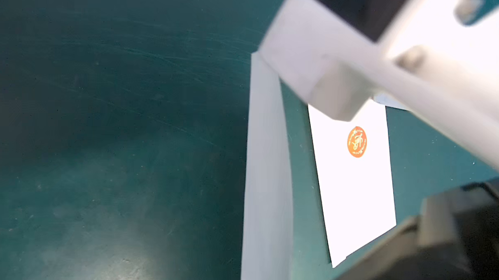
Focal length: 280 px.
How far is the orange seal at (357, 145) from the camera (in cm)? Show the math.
Physical size ~ 3.0 cm
Edge pixels: (357, 126), (357, 157)
Size in the image = 157 - 126 = 31 px
Depth = focal length * physical size / size in the image = 280 * 3.0 / 31 = 27.1 cm
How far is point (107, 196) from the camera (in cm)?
16.9
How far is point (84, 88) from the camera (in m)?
0.158
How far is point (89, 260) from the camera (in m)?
0.166
